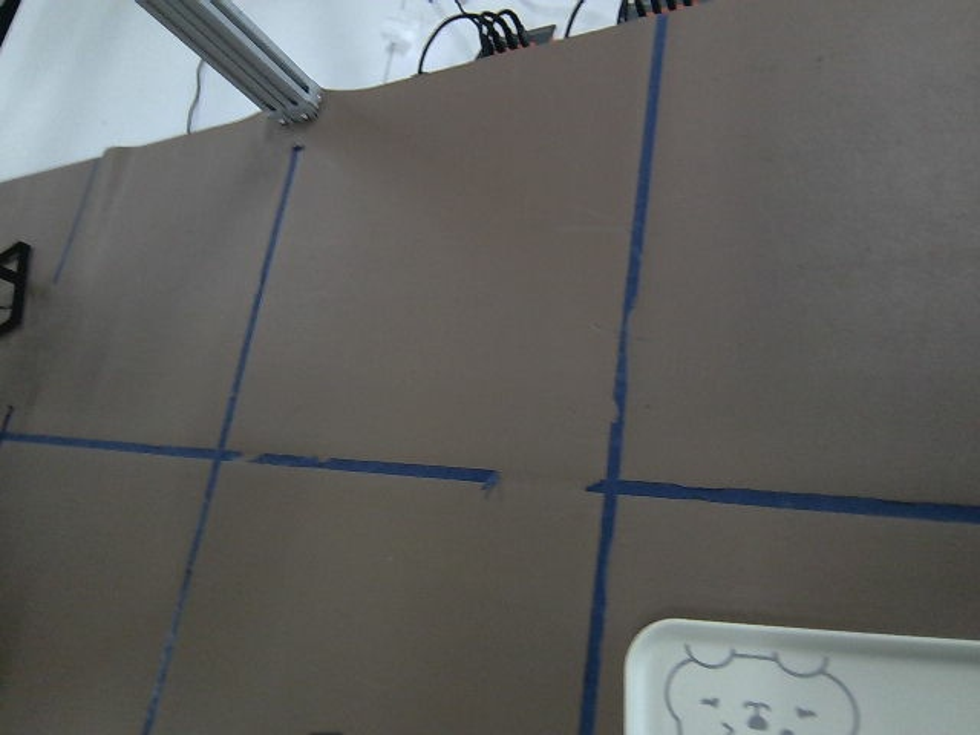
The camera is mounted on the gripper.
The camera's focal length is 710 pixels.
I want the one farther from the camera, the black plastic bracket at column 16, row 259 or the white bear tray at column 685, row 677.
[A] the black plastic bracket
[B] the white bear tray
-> [A] the black plastic bracket
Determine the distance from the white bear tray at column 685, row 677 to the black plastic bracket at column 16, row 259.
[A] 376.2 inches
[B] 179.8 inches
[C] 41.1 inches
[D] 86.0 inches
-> [C] 41.1 inches
